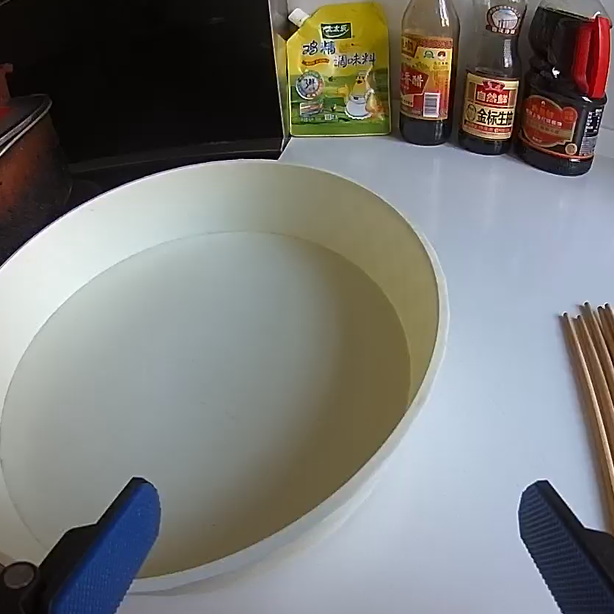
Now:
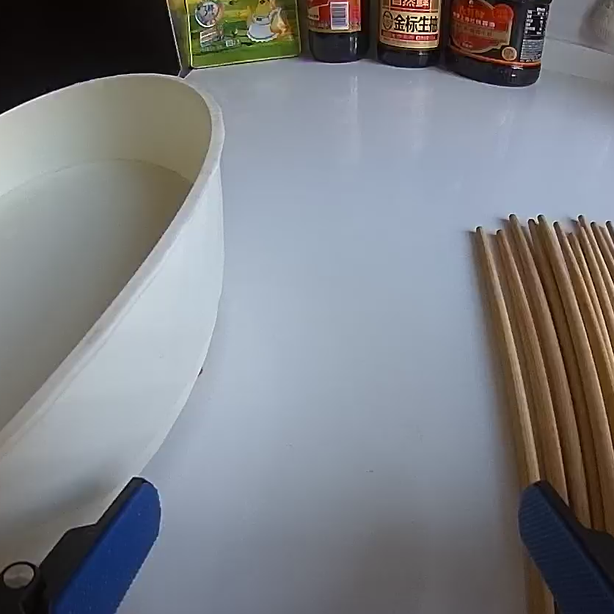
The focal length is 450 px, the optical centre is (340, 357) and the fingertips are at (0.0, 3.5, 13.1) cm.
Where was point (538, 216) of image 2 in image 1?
[605, 304]
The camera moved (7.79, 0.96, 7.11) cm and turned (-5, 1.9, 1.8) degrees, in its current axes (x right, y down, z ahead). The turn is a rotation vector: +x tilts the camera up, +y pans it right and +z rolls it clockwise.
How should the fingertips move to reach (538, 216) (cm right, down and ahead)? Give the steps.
In image 1: (605, 304)
Lens distortion: too large to triangulate
Estimated depth ≈ 22.2 cm
Right of the camera ≈ 10.9 cm
Down from the camera ≈ -7.8 cm
From the fingertips = (right, down, depth) - fingertips = (10.9, -7.8, 22.2) - (0.0, 3.5, 13.1) = (10.9, -11.3, 9.1) cm
Between the fingers? no
